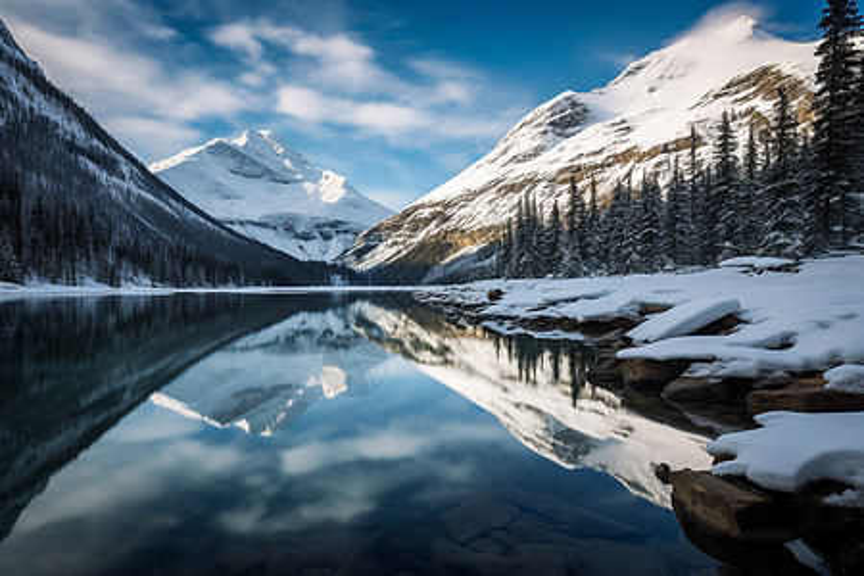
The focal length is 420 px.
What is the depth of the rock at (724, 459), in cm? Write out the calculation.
Opposite edges: (711, 464), (735, 457)
Actual span ≈ 31.9 cm
Span in the image = √((735 − 711)² + (464 − 457)²) = 25 px
Distance from the camera = focal length × actual span / span in the image = 420 × 31.9 / 25 = 535.9 cm
